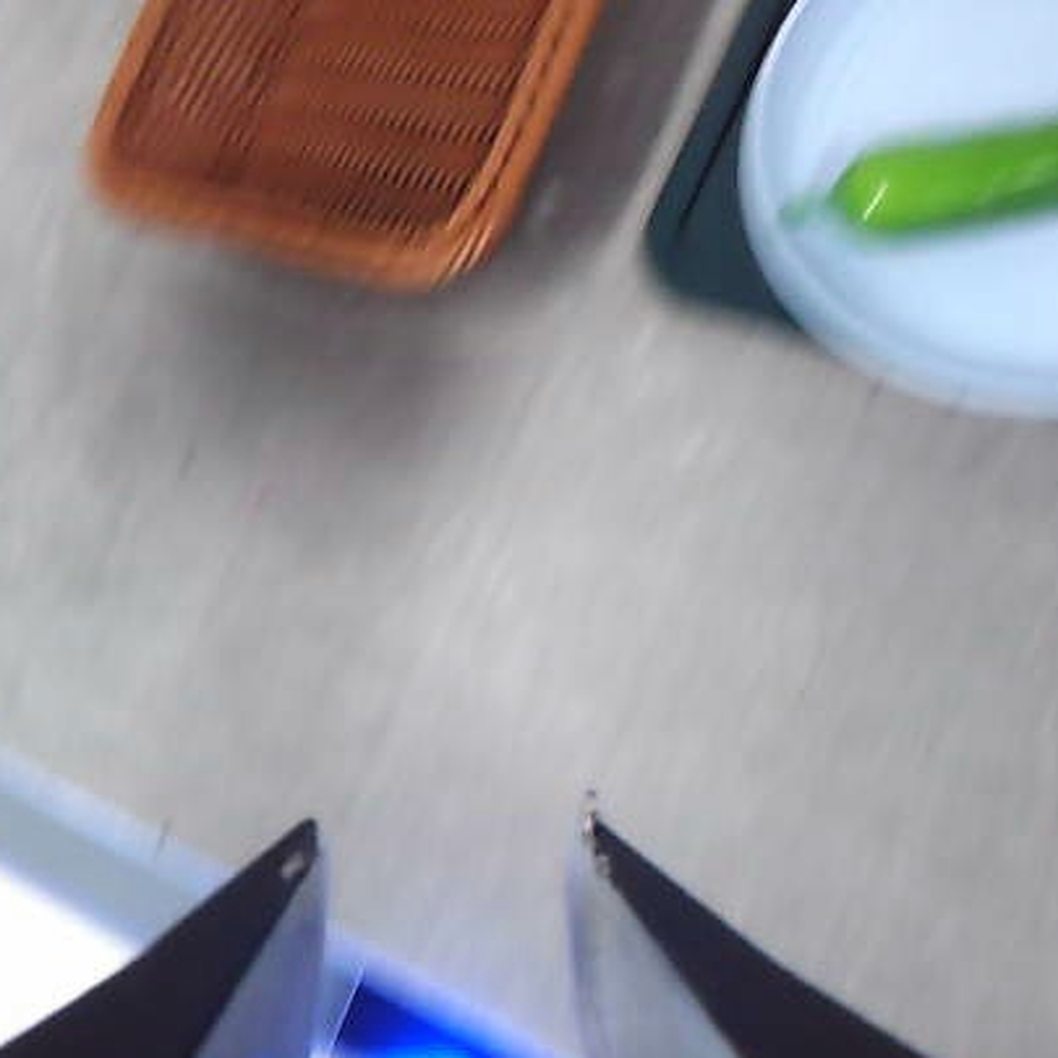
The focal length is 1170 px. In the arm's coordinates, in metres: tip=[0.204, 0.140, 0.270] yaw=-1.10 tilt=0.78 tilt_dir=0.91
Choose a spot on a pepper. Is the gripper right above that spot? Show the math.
Pepper: pixel (926, 184)
Spot straight below the gripper: (768, 956)
Gap right in the image ≈ 0.071 m
Gap up in the image ≈ 0.225 m
Image right, in the arm's axes = (cos(yaw), sin(yaw)) = (cos(-1.10), sin(-1.10)) = (0.454, -0.891)
Image up, in the arm's axes = (-sin(yaw), cos(yaw)) = (0.891, 0.454)
Move = gap right · image right + gap up · image up = 0.071 · (0.454, -0.891) + 0.225 · (0.891, 0.454) = (0.233, 0.039) m
New position = tip + move = (0.204, 0.140) + (0.233, 0.039) = (0.437, 0.179) m
Distance to move = √(0.233² + 0.039²) = 0.236 m
Lined up (within 0.02 m)? 0.236 ≥ 0.02, so no
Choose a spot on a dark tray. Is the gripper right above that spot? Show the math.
Dark tray: pixel (698, 241)
Spot straight below the gripper: (768, 956)
Gap right in the image ≈ -0.003 m
Gap up in the image ≈ 0.246 m
Image right, in the arm's axes = (cos(yaw), sin(yaw)) = (cos(-1.10), sin(-1.10)) = (0.454, -0.891)
Image up, in the arm's axes = (-sin(yaw), cos(yaw)) = (0.891, 0.454)
Move = gap right · image right + gap up · image up = -0.003 · (0.454, -0.891) + 0.246 · (0.891, 0.454) = (0.218, 0.114) m
New position = tip + move = (0.204, 0.140) + (0.218, 0.114) = (0.422, 0.254) m
Distance to move = √(0.218² + 0.114²) = 0.246 m
Lined up (within 0.02 m)? 0.246 ≥ 0.02, so no
